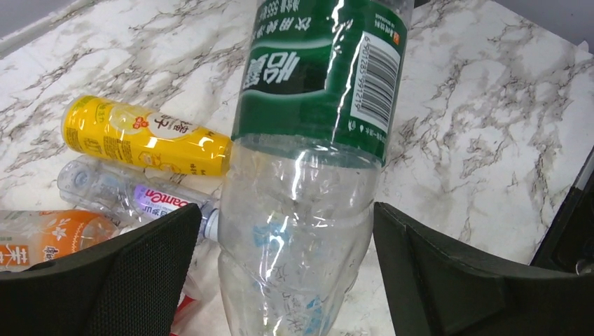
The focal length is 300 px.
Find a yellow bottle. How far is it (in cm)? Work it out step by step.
Position in the image: (112, 129)
Endpoints: (140, 166), (153, 111)
Apparent size = √((153 - 140)² + (166 - 111)²) = 57 px
Actual size ≈ 6.3 cm
Depth = focal length · actual size / apparent size = 300 · 6.3 / 57 = 33.2 cm
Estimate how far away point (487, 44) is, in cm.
47.9
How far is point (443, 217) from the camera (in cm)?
36.5
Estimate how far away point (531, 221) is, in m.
0.367
